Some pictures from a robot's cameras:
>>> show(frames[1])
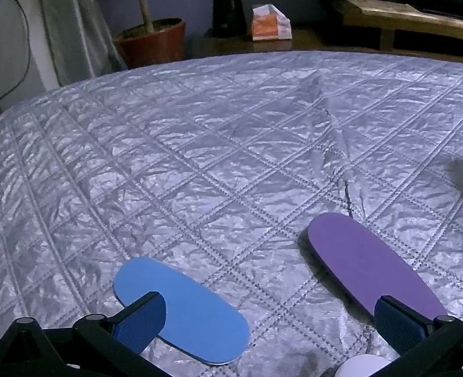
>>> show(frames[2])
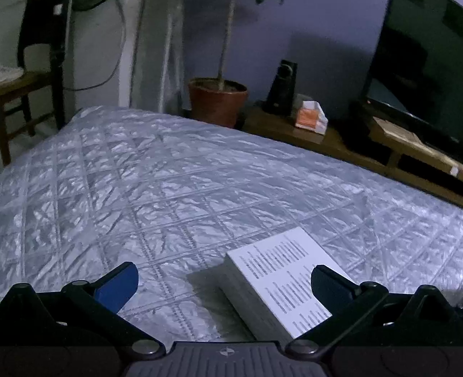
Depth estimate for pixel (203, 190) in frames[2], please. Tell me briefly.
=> It's about 417 mm away.
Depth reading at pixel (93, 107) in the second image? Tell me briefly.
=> The camera is 658 mm from pixel (93, 107) in the second image.
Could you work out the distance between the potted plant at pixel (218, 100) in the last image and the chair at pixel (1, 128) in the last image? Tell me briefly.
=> Around 938 mm.
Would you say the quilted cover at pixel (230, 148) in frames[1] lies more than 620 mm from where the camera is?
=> no
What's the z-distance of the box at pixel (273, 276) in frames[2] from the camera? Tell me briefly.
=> Close to 233 mm.
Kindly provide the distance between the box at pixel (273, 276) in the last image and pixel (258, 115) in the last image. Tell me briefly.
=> Looks like 1087 mm.
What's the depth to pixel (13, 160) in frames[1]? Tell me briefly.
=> Around 414 mm.
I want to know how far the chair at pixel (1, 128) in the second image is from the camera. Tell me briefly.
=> I'd estimate 788 mm.
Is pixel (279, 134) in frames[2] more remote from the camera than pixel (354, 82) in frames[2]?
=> no
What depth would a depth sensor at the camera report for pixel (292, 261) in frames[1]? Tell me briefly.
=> Its depth is about 222 mm.
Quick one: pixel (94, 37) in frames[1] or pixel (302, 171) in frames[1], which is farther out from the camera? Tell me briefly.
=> Pixel (94, 37) in frames[1], I'd say.
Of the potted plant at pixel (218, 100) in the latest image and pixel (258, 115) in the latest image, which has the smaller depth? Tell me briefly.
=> The potted plant at pixel (218, 100) in the latest image is nearer.
